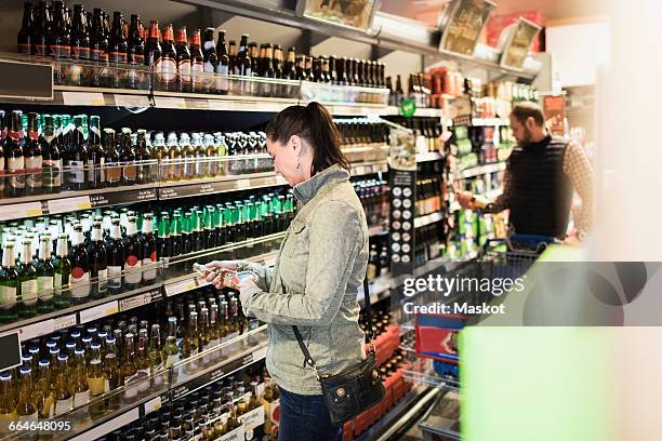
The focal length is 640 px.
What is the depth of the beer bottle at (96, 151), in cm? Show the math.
Endpoints: (93, 115), (97, 187)
True size ≈ 30.4 cm
Size in pixels = √((97 - 93)² + (187 - 115)²) = 72 px
Depth = focal length · true size / size in pixels = 640 · 30.4 / 72 = 270.2 cm
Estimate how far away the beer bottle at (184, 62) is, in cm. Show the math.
Endpoints: (182, 27), (184, 90)
True size ≈ 30.0 cm
Size in pixels = √((184 - 182)² + (90 - 27)²) = 63 px
Depth = focal length · true size / size in pixels = 640 · 30.0 / 63 = 304.8 cm
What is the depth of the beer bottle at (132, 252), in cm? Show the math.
Endpoints: (133, 215), (133, 288)
True size ≈ 32.7 cm
Size in pixels = 288 - 215 = 73 px
Depth = focal length · true size / size in pixels = 640 · 32.7 / 73 = 286.7 cm
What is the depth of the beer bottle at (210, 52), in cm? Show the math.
Endpoints: (208, 27), (211, 83)
True size ≈ 28.7 cm
Size in pixels = √((211 - 208)² + (83 - 27)²) = 56 px
Depth = focal length · true size / size in pixels = 640 · 28.7 / 56 = 328.0 cm
